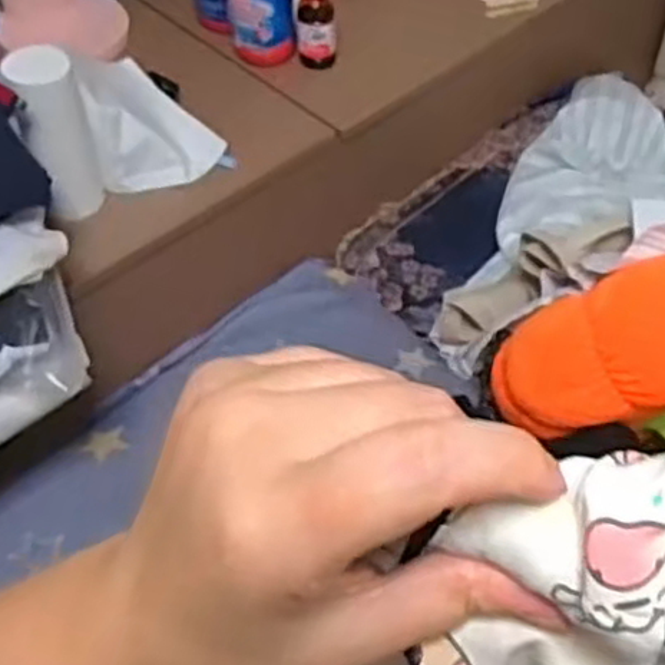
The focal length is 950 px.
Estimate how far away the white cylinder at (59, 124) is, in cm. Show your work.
Edges: (26, 46), (91, 216)
Physical size ≈ 16.8 cm
Size in pixels = √((91 - 26)² + (216 - 46)²) = 182 px
Depth = focal length × physical size / size in pixels = 950 × 16.8 / 182 = 87.7 cm
